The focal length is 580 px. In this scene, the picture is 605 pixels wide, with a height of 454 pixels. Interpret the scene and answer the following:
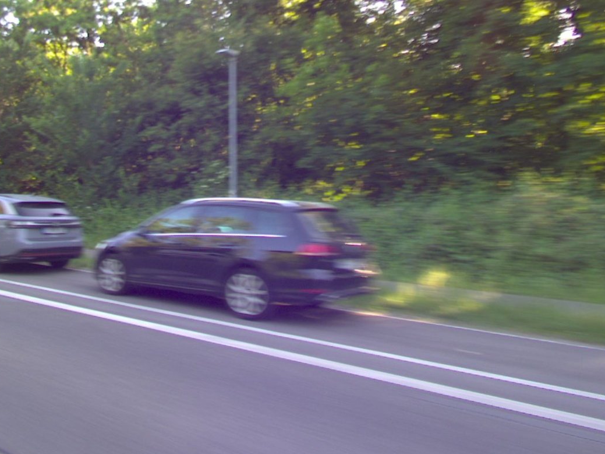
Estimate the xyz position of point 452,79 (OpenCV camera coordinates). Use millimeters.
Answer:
(4523, -4429, 18534)

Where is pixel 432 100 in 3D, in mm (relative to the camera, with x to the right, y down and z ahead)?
(4255, -4116, 20028)

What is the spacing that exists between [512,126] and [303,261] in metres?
11.7

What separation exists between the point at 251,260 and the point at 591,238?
7.38m

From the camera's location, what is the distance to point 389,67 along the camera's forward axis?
19251mm

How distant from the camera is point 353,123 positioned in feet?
55.0

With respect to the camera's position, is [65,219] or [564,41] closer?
[65,219]

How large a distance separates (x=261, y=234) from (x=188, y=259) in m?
1.14

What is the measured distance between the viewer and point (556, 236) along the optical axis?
11.9 metres

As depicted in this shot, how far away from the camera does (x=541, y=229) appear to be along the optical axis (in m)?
12.0

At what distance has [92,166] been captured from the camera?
20.1m

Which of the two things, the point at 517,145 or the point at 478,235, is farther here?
the point at 517,145

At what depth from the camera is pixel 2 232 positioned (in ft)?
33.5

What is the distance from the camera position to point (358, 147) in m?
18.3

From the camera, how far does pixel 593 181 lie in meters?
13.4

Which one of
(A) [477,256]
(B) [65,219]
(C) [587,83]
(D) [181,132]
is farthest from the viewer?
(D) [181,132]

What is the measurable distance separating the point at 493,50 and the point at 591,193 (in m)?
4.72

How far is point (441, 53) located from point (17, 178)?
1752 centimetres

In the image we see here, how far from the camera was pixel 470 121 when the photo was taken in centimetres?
1970

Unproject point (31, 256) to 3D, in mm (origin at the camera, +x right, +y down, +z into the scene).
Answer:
(-5027, 549, 10241)

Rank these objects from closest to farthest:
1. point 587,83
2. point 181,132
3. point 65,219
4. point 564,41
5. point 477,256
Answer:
1. point 65,219
2. point 477,256
3. point 587,83
4. point 564,41
5. point 181,132

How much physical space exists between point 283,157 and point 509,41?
8683mm

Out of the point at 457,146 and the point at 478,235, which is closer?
the point at 478,235
